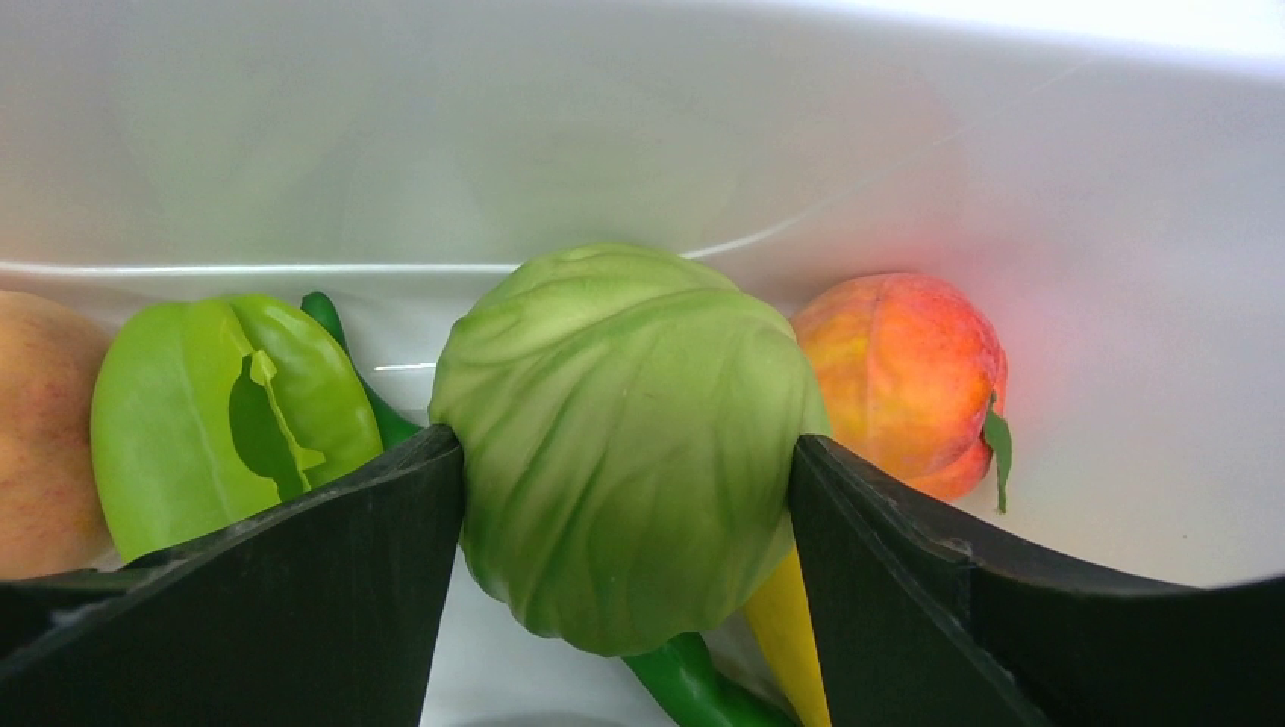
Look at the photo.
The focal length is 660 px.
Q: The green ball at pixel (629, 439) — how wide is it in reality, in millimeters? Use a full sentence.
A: To fit around the green ball at pixel (629, 439), the fingers should spread 75 mm.
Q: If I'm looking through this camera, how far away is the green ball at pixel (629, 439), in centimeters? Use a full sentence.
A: Seen from the camera, the green ball at pixel (629, 439) lies at a depth of 12.1 cm.
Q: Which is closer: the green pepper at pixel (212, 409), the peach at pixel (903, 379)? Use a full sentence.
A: Out of the green pepper at pixel (212, 409) and the peach at pixel (903, 379), closest to the camera is the green pepper.
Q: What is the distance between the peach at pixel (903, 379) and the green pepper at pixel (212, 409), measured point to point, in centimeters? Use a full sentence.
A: The segment joining the peach at pixel (903, 379) and the green pepper at pixel (212, 409) has a length of 16.6 cm.
